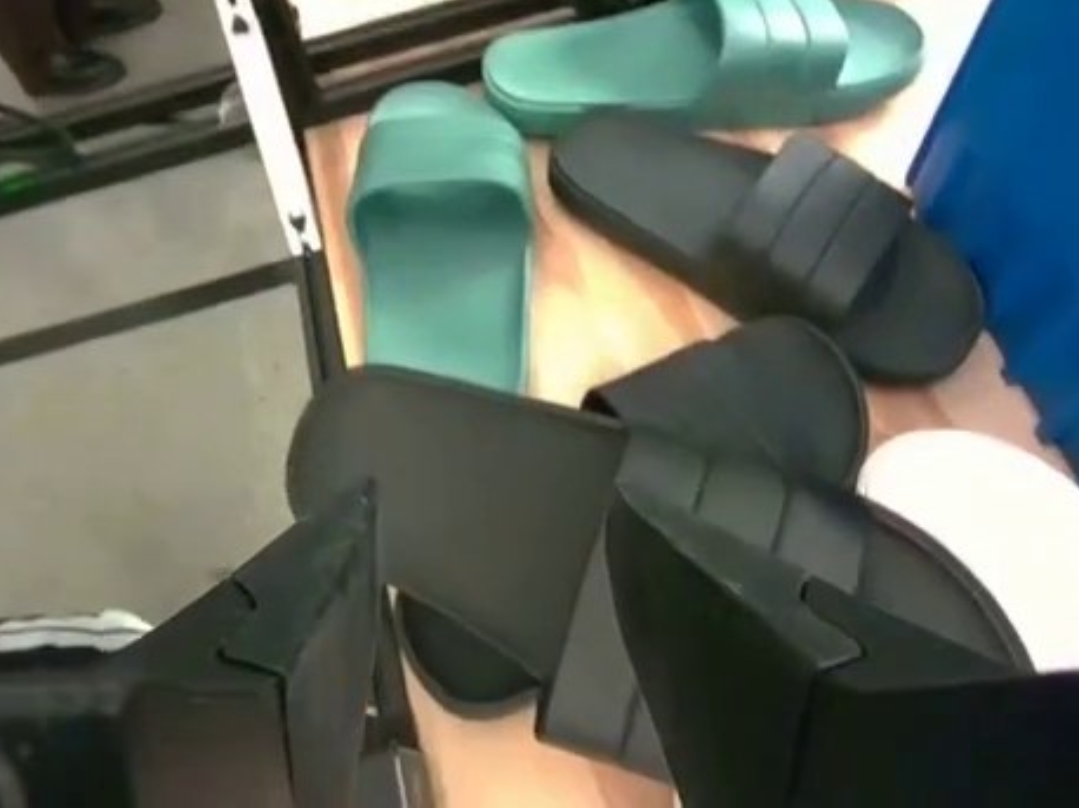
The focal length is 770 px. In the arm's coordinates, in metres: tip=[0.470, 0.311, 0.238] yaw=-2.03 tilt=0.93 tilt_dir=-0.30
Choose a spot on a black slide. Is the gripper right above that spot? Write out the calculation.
Black slide: at (467, 502)
Going straight down, the gripper lands at: (571, 691)
Offset right in the picture ≈ -0.034 m
Offset up in the picture ≈ 0.070 m
Picture right, in the arm's axes = (cos(yaw), sin(yaw)) = (cos(-2.03), sin(-2.03)) = (-0.443, -0.896)
Picture up, in the arm's axes = (-sin(yaw), cos(yaw)) = (0.896, -0.443)
Move = offset right · picture right + offset up · picture up = -0.034 · (-0.443, -0.896) + 0.070 · (0.896, -0.443) = (0.078, -0.001) m
Goal = tip + move = (0.470, 0.311) + (0.078, -0.001) = (0.548, 0.310) m
Length of the move = √(0.078² + (-0.001)²) = 0.078 m
Lined up (within 0.02 m)? 0.078 ≥ 0.02, so no
